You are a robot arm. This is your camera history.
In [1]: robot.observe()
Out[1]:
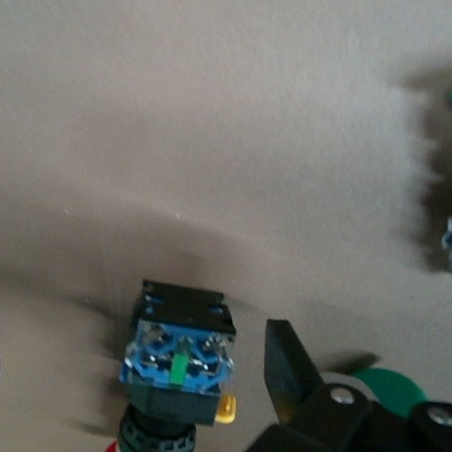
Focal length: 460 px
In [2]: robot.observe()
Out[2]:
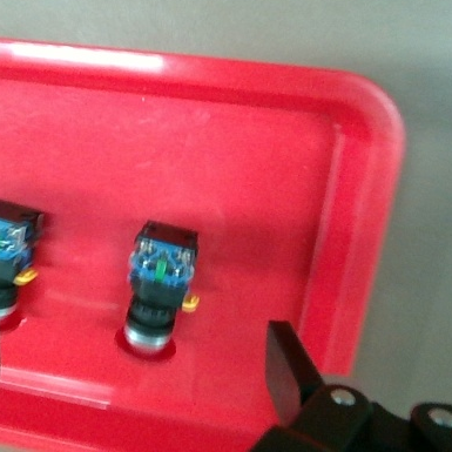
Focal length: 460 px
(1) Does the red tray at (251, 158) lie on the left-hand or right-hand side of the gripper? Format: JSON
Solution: {"result": "right"}
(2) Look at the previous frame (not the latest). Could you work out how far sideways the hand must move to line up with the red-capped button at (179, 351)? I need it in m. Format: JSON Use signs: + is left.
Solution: {"left_m": -0.016}
